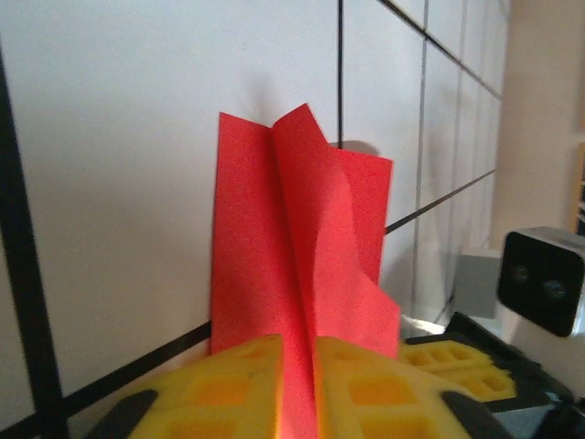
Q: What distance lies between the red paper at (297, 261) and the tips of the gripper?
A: Approx. 2.4 cm.
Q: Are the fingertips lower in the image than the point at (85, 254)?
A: Yes.
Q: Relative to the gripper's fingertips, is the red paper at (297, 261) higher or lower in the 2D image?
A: Higher.
